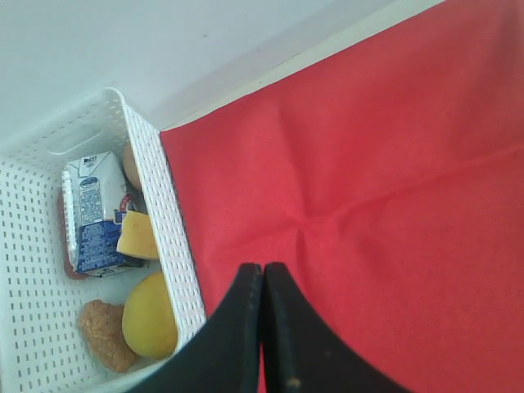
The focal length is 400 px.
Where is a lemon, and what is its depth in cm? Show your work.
Position in the image: (148, 319)
Edges: (138, 284), (157, 358)
Size in the image = sqrt((157 - 138)^2 + (358 - 284)^2) = 76 px
Actual size ≈ 5.7 cm
Distance from the camera = focal length * actual size / size in the image = 400 * 5.7 / 76 = 30.0 cm
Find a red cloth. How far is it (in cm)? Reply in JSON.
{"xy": [368, 172], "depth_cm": 30.8}
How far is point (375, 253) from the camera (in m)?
0.299
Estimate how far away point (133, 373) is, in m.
0.279
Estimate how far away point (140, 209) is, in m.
0.369
